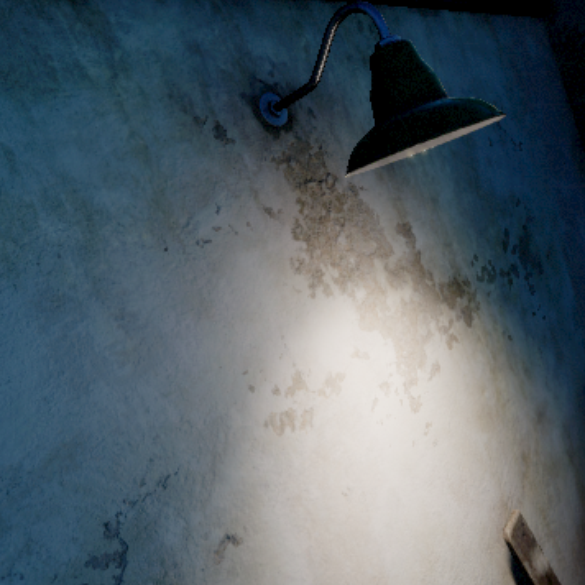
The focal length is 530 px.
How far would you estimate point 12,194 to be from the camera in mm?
1227

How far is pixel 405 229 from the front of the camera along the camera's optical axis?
2118 millimetres

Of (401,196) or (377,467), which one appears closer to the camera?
(377,467)

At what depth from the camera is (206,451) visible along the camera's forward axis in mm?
1429

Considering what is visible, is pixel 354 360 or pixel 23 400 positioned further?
pixel 354 360

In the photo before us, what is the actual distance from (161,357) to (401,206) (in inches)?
47.0

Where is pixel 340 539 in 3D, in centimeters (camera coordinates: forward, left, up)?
(167, -16, -76)

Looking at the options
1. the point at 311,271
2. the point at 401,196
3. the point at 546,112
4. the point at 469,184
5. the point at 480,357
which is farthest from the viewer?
the point at 546,112

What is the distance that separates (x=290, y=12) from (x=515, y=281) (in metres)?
1.73

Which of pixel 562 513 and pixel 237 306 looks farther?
pixel 562 513

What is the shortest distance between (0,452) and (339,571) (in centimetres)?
103

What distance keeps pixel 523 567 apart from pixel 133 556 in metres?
1.65

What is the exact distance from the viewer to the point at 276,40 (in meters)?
1.81

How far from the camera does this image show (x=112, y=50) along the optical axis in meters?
1.42

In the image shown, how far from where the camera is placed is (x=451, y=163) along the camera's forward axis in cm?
243

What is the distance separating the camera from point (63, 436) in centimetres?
123

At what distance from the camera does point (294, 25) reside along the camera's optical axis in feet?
6.15

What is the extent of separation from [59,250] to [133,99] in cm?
46

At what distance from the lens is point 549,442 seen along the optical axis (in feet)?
8.69

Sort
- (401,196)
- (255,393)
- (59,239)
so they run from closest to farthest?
(59,239) < (255,393) < (401,196)

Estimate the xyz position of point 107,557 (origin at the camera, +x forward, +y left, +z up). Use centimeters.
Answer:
(125, 39, -58)

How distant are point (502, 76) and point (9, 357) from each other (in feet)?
9.62

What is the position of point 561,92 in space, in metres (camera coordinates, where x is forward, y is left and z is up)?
(3.59, -1.99, 1.48)
